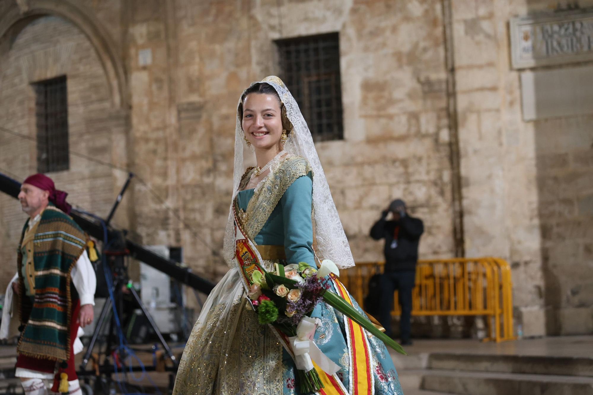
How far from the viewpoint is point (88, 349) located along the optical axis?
623 cm

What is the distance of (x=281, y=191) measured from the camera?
2748 mm

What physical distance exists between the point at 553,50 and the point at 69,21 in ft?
24.8

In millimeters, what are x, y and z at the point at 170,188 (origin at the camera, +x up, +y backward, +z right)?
(133, -10445, -1823)

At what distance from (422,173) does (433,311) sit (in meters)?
1.81

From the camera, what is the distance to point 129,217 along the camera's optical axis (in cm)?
1077

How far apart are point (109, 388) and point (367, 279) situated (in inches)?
146

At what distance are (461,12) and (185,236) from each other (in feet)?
15.9

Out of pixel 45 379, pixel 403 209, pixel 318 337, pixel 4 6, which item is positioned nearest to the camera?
pixel 318 337

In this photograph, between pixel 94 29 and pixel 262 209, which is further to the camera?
pixel 94 29

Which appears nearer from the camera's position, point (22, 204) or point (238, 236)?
point (238, 236)

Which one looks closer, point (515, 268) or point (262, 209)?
point (262, 209)

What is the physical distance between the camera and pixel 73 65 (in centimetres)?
1179

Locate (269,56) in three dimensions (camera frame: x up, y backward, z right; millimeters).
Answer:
(1975, -10070, -380)

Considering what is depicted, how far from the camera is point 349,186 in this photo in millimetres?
9578

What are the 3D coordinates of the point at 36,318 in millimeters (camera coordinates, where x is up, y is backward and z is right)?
(-791, -4695, -1700)

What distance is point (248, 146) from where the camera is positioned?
121 inches

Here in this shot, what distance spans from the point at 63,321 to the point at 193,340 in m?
2.25

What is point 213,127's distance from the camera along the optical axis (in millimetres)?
10234

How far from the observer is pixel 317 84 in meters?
10.2

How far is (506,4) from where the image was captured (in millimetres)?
8969

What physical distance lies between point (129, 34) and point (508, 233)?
6.20 m

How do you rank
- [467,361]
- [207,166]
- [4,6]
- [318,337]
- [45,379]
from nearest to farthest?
[318,337] → [45,379] → [467,361] → [207,166] → [4,6]
